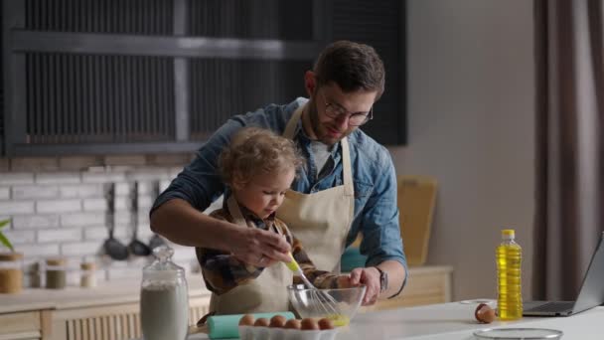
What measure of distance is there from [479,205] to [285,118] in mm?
1994

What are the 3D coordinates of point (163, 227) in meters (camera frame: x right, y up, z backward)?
(-0.37, -0.15, -2.60)

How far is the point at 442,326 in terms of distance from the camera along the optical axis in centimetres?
245

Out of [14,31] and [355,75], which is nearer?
[355,75]

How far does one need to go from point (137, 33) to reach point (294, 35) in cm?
82

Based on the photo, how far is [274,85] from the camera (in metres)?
4.71

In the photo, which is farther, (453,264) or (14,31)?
(453,264)

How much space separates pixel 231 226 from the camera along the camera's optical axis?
2.38 m

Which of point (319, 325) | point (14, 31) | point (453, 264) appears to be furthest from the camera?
point (453, 264)

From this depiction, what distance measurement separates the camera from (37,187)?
4.42m

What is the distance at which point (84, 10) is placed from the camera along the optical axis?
4.22 m

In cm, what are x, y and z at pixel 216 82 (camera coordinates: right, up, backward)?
(-40, 41, -454)

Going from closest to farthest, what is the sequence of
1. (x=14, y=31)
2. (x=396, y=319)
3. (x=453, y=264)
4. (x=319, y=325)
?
1. (x=319, y=325)
2. (x=396, y=319)
3. (x=14, y=31)
4. (x=453, y=264)

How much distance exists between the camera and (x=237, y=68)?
15.0ft

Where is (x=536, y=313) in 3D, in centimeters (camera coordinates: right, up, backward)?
(64, -39, -262)

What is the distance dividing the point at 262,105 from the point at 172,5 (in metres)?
0.64

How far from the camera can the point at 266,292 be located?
264cm

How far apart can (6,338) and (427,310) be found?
1806 mm

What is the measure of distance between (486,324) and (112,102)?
2340 millimetres

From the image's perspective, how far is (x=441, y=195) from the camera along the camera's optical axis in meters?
4.92

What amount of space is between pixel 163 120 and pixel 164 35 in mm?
388

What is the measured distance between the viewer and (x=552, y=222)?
4.01 m
